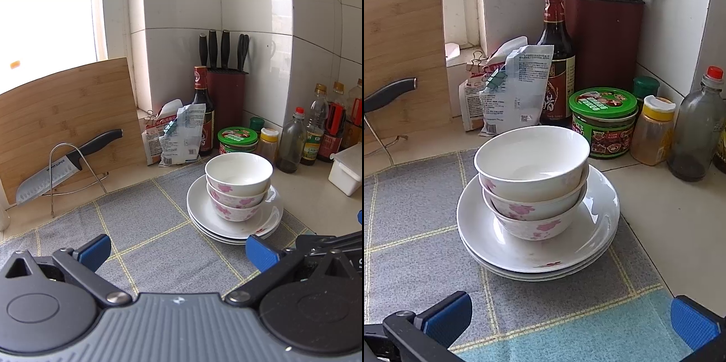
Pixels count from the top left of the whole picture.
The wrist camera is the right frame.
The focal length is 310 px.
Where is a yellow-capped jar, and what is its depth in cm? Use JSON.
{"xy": [656, 131], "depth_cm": 42.4}
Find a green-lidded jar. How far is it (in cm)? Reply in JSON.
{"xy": [604, 106], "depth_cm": 42.4}
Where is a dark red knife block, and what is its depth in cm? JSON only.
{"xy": [604, 39], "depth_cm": 43.2}
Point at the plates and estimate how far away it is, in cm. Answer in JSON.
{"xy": [600, 214], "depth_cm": 34.6}
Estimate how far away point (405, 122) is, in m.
0.42
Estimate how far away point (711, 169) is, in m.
0.47
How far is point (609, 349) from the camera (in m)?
0.28
